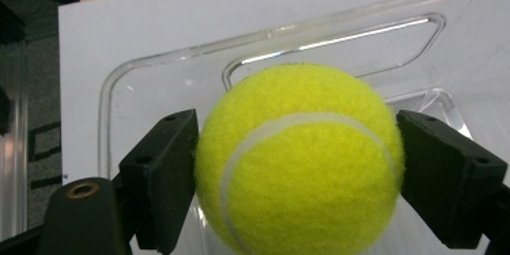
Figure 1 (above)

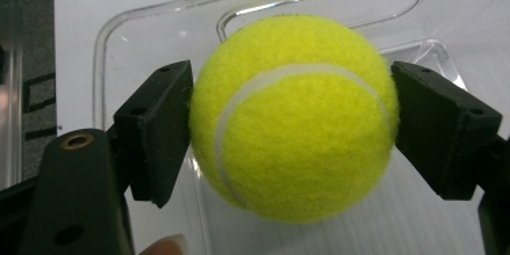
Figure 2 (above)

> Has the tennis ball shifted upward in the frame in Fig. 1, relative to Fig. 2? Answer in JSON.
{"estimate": "no"}
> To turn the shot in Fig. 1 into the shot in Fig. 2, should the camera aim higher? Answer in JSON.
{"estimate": "no"}
